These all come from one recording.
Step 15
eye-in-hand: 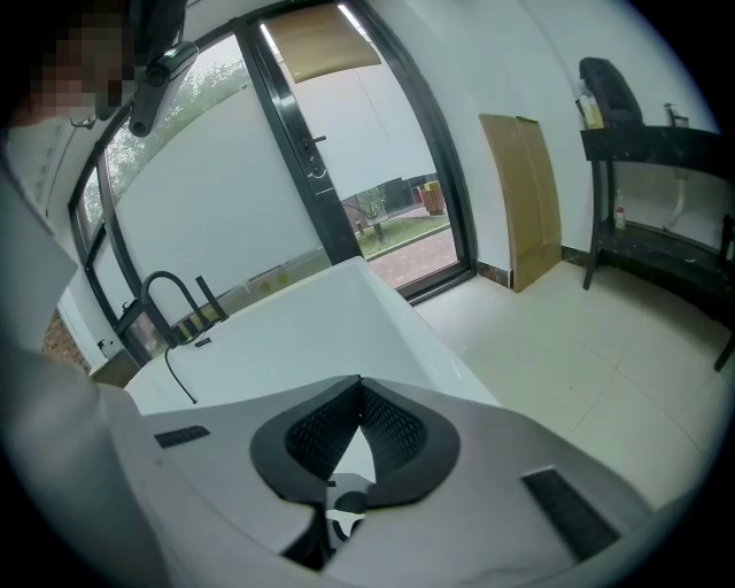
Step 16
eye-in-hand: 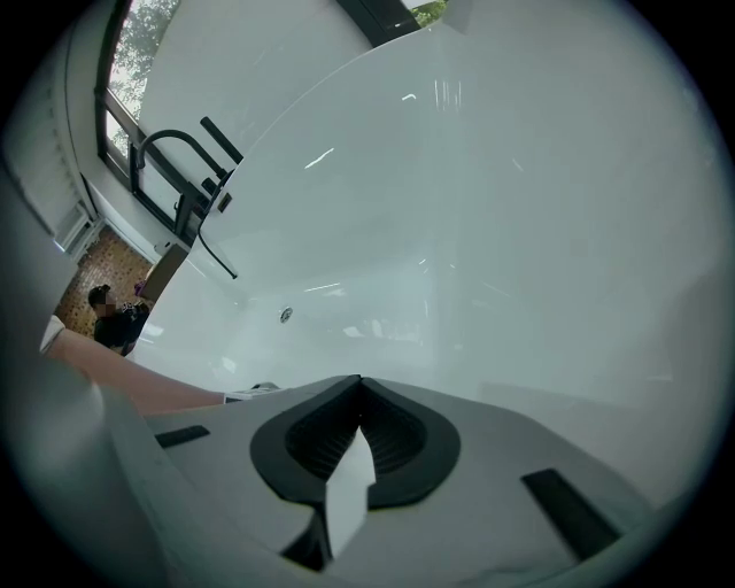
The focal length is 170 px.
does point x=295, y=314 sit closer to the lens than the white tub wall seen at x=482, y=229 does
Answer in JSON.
{"value": false}
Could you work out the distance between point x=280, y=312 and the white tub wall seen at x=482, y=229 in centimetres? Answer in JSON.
{"value_cm": 70.3}
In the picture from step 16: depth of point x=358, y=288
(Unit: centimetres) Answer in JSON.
{"value_cm": 50.0}
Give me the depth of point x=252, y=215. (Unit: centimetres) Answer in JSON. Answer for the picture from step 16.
{"value_cm": 45.2}
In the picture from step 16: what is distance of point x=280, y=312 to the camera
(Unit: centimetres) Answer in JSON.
{"value_cm": 65.0}
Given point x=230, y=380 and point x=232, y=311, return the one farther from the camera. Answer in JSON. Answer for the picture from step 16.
{"value": "point x=232, y=311"}
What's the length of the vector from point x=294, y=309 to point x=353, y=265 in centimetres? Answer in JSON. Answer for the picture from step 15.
{"value_cm": 24.0}
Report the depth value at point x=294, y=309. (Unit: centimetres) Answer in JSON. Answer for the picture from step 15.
{"value_cm": 54.5}
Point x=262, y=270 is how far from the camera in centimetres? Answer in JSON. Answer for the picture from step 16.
{"value_cm": 63.5}
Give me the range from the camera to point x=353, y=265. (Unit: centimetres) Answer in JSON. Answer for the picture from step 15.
{"value_cm": 52.6}
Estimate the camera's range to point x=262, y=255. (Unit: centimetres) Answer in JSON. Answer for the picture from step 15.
{"value_cm": 89.7}
